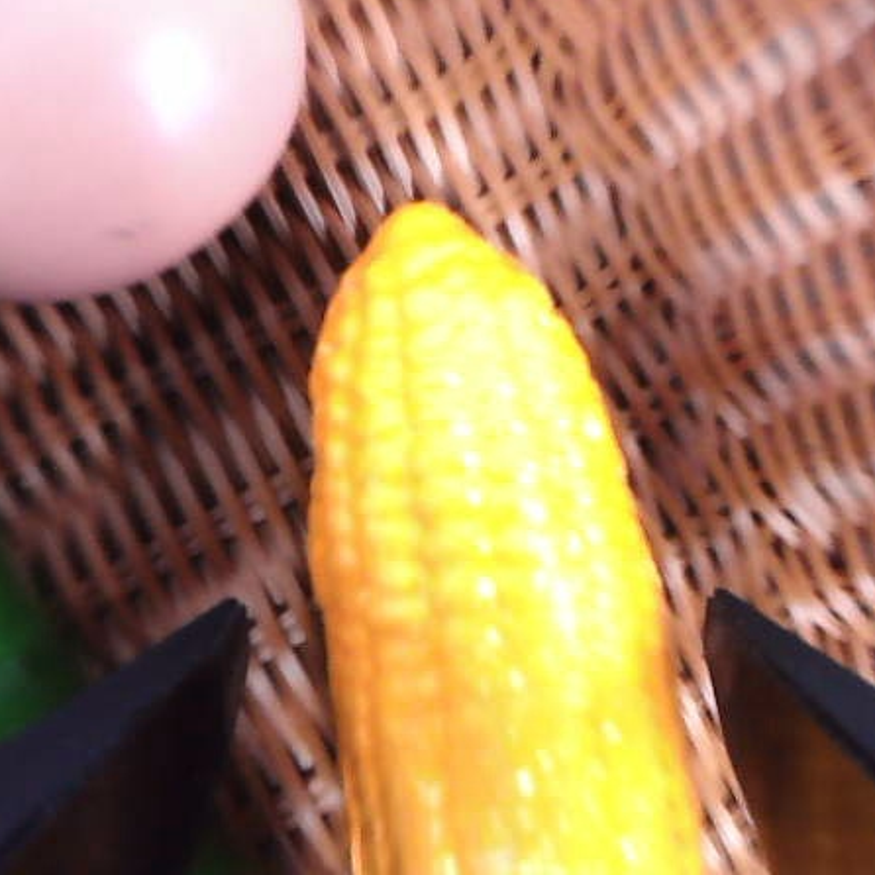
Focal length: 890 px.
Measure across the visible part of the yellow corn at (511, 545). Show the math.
Physical size ≈ 4.5 cm
Opposite edges: (311, 574), (643, 526)
Size in pixels = √((643 − 311)² + (574 − 526)²) = 335 px
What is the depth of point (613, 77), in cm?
14.4
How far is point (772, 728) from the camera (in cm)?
9.9
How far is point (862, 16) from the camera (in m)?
0.113
